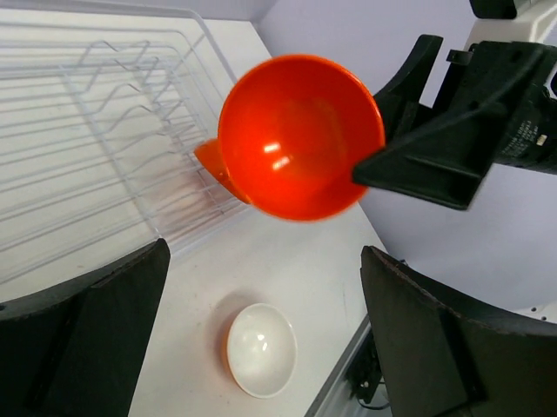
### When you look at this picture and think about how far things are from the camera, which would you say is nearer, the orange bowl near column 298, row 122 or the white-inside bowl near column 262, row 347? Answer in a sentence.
Of the orange bowl near column 298, row 122 and the white-inside bowl near column 262, row 347, nearest the camera position is the orange bowl.

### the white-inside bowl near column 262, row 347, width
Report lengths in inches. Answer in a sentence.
Width-wise, the white-inside bowl near column 262, row 347 comes in at 3.8 in.

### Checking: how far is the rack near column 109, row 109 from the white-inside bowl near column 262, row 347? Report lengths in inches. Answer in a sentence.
The rack near column 109, row 109 and the white-inside bowl near column 262, row 347 sit about 16.1 in from each other.

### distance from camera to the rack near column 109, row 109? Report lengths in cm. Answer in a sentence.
Relative to the camera, the rack near column 109, row 109 sits at a depth of 48.1 cm.

